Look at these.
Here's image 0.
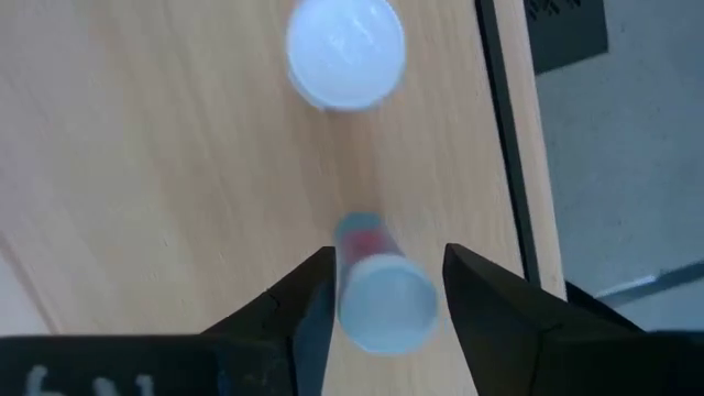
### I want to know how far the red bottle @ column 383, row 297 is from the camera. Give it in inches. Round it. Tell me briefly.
3 in, roughly.

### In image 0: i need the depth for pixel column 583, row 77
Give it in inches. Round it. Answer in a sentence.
I'd say 42 in.

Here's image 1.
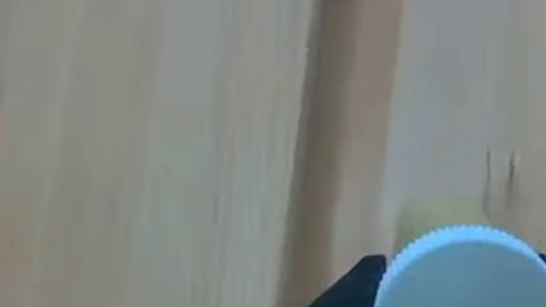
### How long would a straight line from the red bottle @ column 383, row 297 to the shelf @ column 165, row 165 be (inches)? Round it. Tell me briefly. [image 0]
~4 in

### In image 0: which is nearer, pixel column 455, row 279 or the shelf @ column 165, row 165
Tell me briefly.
Pixel column 455, row 279.

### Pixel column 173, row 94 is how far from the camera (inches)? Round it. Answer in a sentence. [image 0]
That's 5 in.

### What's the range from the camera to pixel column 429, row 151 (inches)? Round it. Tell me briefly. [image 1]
Maybe 10 in.

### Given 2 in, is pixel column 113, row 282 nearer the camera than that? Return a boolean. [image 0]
False

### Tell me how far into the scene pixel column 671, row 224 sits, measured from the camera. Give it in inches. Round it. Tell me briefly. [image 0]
Looks like 48 in.

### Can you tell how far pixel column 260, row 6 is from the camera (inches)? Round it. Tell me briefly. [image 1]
9 in from the camera.

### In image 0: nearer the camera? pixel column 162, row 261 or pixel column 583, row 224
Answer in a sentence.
Pixel column 162, row 261 sits closer.

